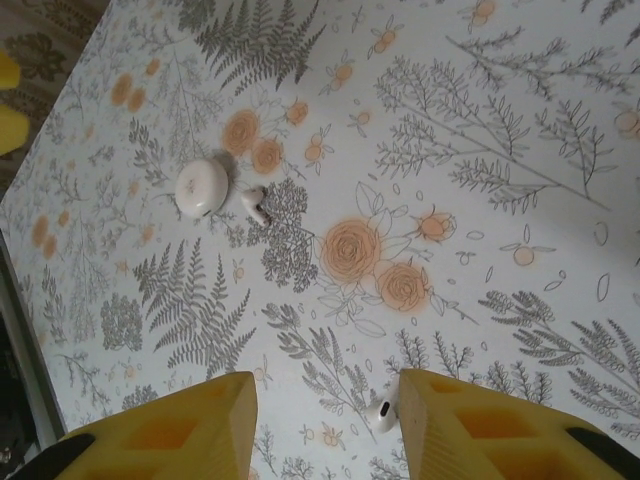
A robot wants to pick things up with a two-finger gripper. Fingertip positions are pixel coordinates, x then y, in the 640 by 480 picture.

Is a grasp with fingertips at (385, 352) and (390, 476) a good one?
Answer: Yes

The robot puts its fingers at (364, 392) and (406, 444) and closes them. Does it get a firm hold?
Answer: Yes

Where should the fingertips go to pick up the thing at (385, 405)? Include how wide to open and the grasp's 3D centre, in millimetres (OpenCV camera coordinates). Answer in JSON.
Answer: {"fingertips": [[369, 387], [410, 441]], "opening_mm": 34, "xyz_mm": [35, 93, 209]}

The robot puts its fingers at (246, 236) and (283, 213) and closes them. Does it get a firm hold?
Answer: No

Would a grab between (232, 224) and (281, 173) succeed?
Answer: Yes

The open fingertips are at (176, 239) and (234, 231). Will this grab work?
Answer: No

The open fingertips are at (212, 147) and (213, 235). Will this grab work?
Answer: Yes

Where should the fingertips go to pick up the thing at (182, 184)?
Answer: [[193, 230], [224, 150]]

